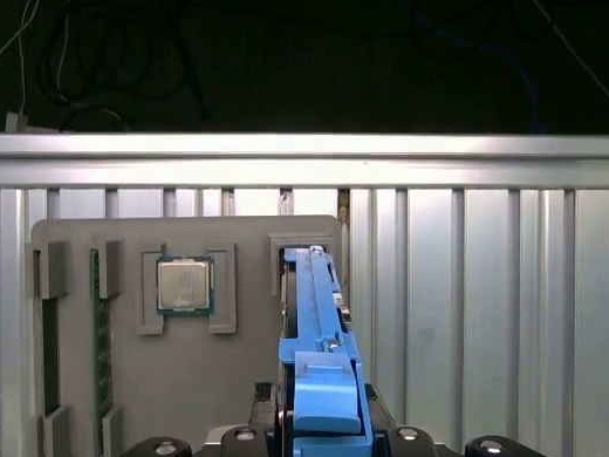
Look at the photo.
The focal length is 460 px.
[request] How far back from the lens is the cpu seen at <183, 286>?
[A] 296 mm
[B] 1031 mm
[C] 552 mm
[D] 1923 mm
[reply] [A] 296 mm
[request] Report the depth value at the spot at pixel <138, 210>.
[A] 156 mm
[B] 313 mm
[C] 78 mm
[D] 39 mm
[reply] [B] 313 mm
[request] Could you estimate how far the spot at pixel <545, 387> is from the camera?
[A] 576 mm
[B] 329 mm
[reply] [B] 329 mm
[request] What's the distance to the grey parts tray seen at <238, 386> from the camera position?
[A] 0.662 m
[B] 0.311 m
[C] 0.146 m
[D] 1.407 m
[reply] [B] 0.311 m
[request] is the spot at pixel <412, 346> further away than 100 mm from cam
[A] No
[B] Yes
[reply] [B] Yes
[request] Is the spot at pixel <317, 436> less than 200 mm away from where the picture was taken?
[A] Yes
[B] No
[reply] [A] Yes
